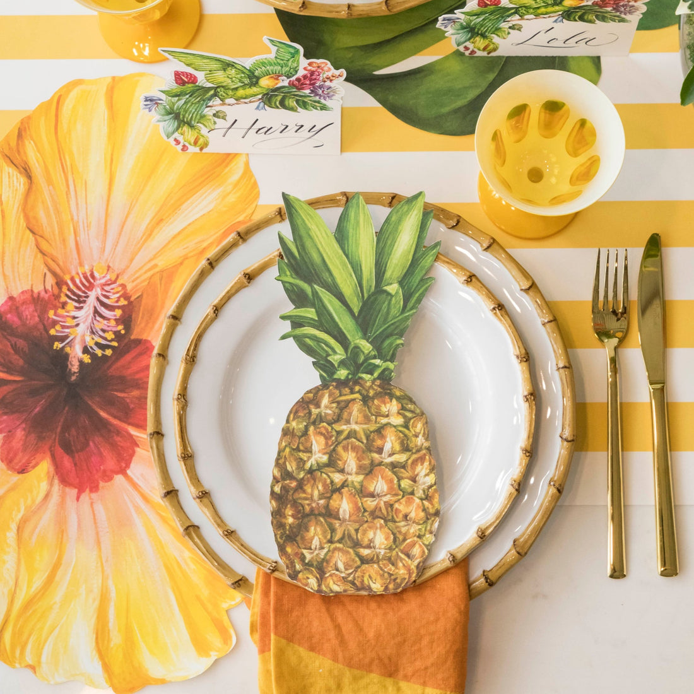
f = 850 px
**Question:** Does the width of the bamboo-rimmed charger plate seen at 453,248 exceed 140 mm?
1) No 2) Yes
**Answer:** 2)

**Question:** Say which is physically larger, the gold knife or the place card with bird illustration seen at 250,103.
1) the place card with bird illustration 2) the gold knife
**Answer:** 2)

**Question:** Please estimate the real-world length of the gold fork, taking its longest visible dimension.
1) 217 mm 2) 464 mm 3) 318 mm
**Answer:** 1)

